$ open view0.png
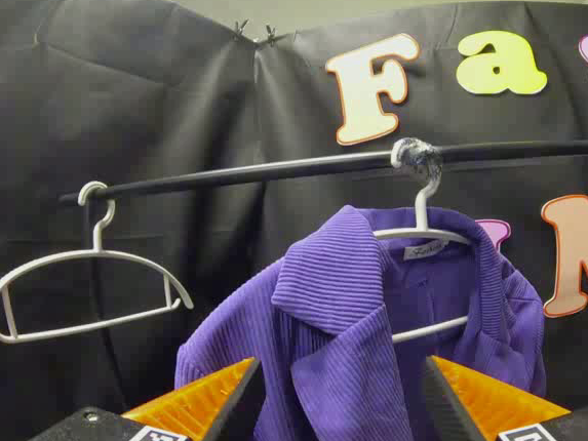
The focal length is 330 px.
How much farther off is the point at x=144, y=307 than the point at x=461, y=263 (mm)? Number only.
289

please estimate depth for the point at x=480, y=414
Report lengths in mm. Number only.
74

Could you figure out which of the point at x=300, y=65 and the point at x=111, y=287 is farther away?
point at x=300, y=65

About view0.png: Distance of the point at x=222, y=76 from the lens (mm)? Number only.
803

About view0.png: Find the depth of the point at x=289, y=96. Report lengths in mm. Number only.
853

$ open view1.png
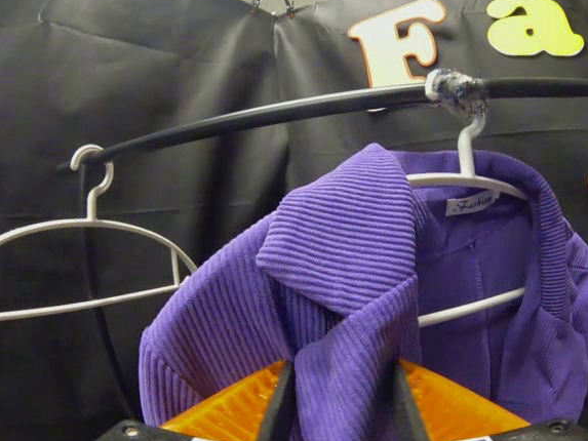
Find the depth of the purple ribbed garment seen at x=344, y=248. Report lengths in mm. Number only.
129

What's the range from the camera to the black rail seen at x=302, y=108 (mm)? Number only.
219

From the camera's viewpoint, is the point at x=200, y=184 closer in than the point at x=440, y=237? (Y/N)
N

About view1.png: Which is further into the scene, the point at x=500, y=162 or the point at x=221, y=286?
point at x=500, y=162

